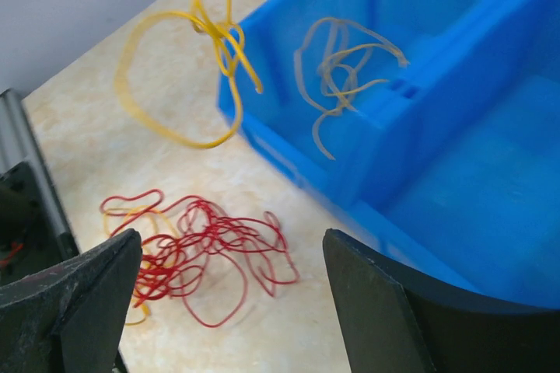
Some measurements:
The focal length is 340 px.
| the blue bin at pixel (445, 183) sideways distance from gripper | Right 172 millimeters |
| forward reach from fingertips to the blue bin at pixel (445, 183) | 101 millimeters |
